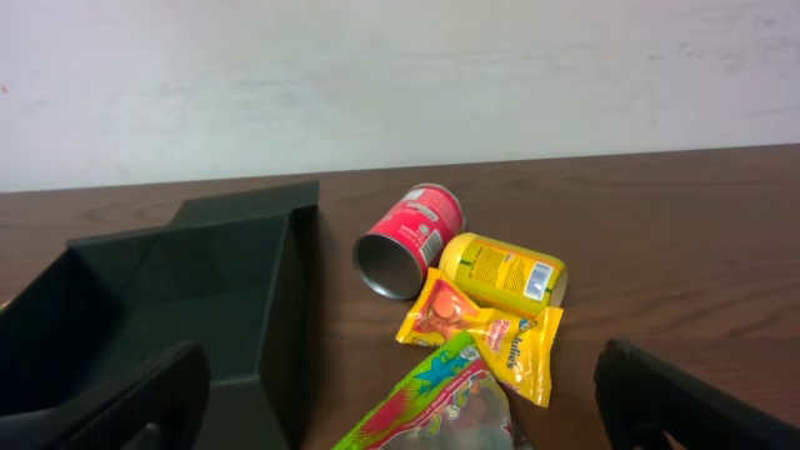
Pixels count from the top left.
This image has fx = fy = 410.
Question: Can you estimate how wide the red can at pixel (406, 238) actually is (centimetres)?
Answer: About 6.1 centimetres

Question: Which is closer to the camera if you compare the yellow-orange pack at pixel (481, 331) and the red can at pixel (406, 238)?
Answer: The yellow-orange pack

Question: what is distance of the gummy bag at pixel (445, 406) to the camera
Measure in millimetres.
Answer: About 233 millimetres

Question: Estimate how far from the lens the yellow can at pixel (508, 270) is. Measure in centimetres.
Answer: About 30.2 centimetres

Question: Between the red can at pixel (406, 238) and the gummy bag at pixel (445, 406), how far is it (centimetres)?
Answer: About 14.3 centimetres

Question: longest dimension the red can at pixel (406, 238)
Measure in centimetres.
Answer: About 11.9 centimetres

